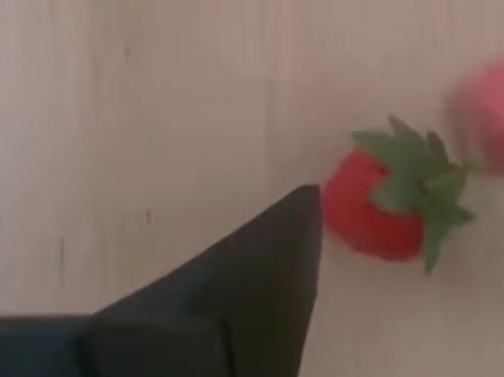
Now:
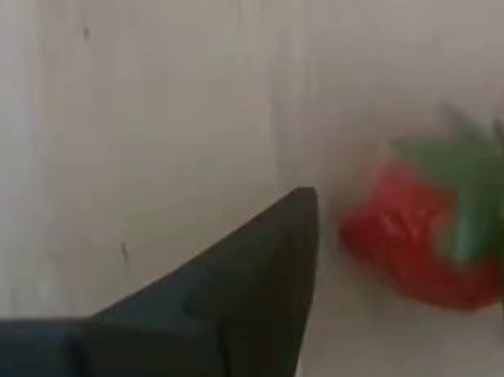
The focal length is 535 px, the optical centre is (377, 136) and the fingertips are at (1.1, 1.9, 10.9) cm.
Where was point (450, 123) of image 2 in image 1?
[395, 129]
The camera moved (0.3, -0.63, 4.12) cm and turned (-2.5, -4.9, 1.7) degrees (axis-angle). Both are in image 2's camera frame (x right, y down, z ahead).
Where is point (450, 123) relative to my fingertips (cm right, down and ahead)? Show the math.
Same point in image 1: (395, 129)
Lens distortion: small
Without the rotation = (395, 129) rotated by (2.5, 4.9, -1.7) degrees = (441, 104)
Shift in y = 104 - 123 = -19 px
Pixels from centre = 104 - 136 = -32 px
Depth = (focal length × move down - pixels from centre × move ahead) / shift = (535 × (-0.63) - (-32) × 4.12) / (-19) = (-337.05 - (-131.84)) / (-19) = -205.21 / (-19) = 10.8 cm
Right of the camera = (x - centre x) × depth / focal length = (450 - 377) × 10.8 / 535 = 1.5 cm
Down from the camera = (y - centre y) × depth / focal length = (123 - 136) × 10.8 / 535 = -0.3 cm
Offset = (right, down, depth) - fingertips = (1.5, -0.3, 10.8) - (1.1, 1.9, 10.9) = (0.4, -2.2, -0.1) cm
Between the fingers? no
